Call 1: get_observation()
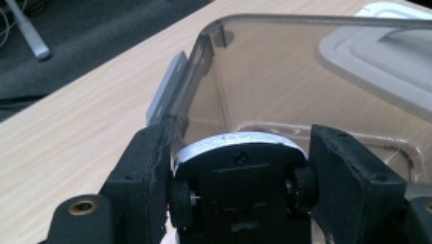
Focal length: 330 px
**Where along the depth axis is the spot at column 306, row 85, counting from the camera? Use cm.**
34.2 cm

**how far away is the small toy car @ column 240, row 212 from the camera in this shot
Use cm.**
9.6 cm

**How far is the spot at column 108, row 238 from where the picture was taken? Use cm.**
5.7 cm

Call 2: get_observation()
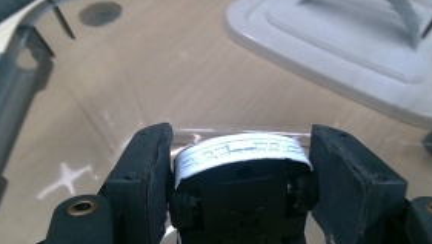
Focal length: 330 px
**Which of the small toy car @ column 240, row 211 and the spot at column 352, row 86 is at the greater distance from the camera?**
the spot at column 352, row 86

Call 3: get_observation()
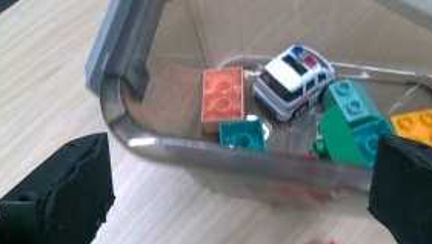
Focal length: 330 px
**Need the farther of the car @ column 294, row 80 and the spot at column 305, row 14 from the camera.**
the spot at column 305, row 14

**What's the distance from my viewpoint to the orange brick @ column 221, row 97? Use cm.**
26.0 cm

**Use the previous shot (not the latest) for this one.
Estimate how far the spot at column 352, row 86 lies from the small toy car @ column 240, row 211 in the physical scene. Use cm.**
23.3 cm

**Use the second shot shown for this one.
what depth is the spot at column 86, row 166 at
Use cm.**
22.7 cm

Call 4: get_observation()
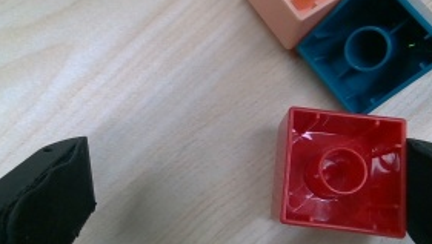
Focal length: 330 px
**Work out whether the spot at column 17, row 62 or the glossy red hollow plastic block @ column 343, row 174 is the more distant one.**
the spot at column 17, row 62

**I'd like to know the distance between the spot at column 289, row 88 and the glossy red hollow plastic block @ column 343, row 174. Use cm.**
3.6 cm

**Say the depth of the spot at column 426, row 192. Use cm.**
7.9 cm

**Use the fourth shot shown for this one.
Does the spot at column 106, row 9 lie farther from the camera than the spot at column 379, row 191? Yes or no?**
yes

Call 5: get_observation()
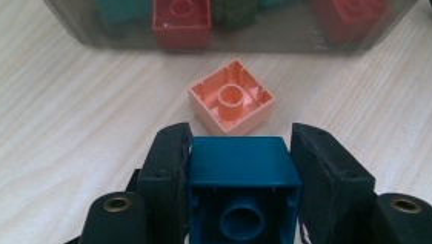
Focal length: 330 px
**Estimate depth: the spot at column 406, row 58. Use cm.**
20.4 cm

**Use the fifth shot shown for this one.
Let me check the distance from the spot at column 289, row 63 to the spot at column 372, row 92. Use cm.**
5.0 cm

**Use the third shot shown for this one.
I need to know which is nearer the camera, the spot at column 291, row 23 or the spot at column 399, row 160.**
the spot at column 399, row 160

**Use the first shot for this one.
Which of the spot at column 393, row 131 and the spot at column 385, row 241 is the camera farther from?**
the spot at column 393, row 131

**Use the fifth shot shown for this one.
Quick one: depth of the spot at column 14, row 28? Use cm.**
22.0 cm

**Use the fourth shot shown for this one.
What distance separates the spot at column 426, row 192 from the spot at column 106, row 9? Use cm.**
12.0 cm

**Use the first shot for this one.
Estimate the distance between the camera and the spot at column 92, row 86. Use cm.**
46.2 cm

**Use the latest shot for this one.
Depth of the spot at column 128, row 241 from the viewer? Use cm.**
6.0 cm

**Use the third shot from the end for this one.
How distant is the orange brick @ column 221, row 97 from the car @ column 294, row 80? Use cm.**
5.6 cm

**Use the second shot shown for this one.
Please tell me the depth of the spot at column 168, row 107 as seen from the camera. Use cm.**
29.5 cm

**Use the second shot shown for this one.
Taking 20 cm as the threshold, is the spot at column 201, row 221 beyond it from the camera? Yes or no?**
no

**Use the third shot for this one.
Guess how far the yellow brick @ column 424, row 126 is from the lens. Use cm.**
23.3 cm

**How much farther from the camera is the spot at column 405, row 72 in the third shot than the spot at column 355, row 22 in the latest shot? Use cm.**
10.4 cm

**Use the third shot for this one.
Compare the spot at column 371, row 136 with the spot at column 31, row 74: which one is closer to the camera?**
the spot at column 371, row 136

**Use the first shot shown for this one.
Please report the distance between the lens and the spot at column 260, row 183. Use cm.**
9.6 cm

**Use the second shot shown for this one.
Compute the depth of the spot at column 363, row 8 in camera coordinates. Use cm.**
19.1 cm

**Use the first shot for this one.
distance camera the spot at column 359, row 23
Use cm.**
28.1 cm

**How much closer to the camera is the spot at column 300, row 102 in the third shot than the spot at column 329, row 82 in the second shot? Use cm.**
5.0 cm

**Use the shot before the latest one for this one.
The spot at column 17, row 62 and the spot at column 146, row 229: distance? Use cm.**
7.9 cm

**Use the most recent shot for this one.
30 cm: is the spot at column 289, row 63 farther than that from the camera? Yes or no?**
no

